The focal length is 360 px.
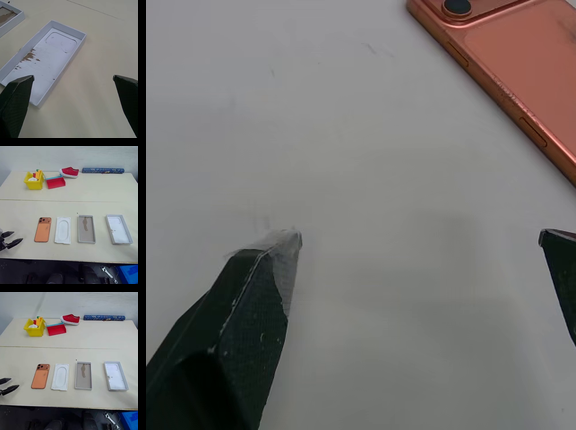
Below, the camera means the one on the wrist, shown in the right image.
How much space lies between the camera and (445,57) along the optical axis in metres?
0.179

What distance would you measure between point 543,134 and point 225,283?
145 mm

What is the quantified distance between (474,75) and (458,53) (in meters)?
0.015

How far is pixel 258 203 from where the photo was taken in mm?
137

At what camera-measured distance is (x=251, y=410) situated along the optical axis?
65 mm

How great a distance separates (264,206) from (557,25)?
185 millimetres

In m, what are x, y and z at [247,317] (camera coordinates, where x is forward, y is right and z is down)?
(0.066, -0.021, 0.019)

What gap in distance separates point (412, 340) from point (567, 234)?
56mm

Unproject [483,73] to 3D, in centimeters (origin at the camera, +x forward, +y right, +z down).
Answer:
(16.9, 6.0, -7.0)

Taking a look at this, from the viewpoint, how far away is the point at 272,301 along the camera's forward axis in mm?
78

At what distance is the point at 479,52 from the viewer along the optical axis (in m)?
0.175

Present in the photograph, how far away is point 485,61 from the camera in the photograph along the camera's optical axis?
0.173 metres

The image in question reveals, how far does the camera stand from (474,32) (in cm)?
18.3

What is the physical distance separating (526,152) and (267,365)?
0.136 m

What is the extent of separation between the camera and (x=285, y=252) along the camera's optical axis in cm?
9.0

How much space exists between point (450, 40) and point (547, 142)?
73mm

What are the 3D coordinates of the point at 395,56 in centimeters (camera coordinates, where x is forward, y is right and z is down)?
(17.9, 1.8, -8.1)

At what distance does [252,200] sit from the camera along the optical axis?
13.8cm
